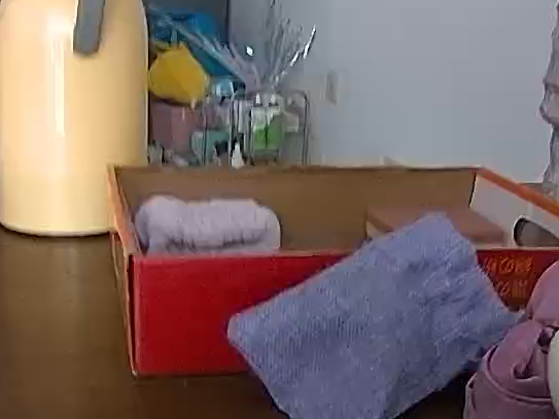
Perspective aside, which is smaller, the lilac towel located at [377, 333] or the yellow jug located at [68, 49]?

The lilac towel.

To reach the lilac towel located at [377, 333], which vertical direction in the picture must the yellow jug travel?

Down.

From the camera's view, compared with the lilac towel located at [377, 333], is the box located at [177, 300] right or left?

Left.

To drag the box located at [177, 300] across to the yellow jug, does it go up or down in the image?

Up.

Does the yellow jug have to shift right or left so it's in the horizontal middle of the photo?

Right.

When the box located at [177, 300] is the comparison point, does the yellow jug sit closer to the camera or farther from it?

Farther.

